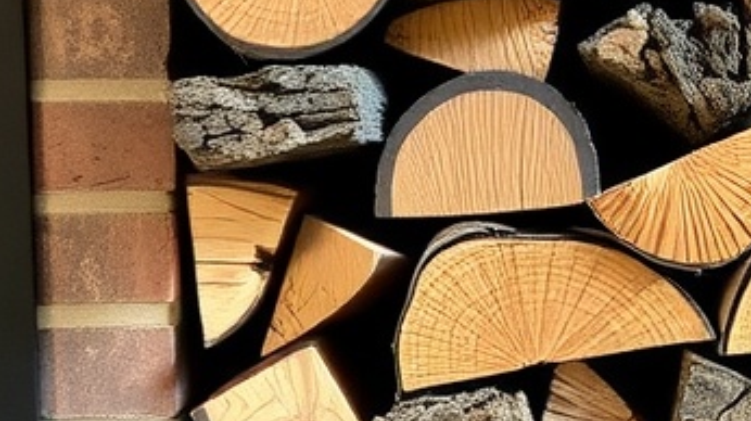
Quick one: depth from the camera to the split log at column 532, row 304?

141 cm

